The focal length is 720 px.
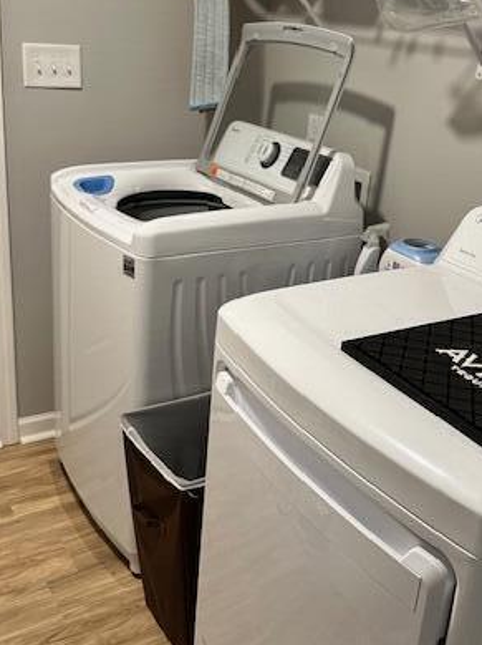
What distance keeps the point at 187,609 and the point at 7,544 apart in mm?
709

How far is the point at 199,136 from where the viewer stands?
259cm

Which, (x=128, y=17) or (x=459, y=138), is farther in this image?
(x=128, y=17)

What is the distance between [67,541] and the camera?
2179mm

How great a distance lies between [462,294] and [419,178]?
0.66 m

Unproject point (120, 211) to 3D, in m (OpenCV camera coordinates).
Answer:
(-0.33, -0.30, 1.98)

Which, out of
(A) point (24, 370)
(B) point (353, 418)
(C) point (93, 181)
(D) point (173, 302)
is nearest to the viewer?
(B) point (353, 418)

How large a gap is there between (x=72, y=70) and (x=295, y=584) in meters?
1.79

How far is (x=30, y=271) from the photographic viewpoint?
2437 millimetres

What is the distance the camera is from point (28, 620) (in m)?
1.91

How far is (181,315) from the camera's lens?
1.76m

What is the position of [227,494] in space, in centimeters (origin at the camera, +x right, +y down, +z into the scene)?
(-2, 29, 126)

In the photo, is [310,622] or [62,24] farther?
[62,24]

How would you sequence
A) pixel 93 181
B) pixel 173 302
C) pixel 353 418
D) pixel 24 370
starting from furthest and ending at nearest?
pixel 24 370, pixel 93 181, pixel 173 302, pixel 353 418

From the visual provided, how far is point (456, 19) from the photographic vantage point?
158 centimetres

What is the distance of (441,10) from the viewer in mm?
1606

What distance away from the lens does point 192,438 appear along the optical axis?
1909 mm

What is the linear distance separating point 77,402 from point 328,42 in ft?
3.99

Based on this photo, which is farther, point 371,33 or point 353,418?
point 371,33

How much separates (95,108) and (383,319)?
1.52m

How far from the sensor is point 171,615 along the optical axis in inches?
69.6

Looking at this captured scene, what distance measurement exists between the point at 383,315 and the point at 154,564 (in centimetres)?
91

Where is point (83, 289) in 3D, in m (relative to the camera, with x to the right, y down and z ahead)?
(-0.41, -0.09, 1.92)
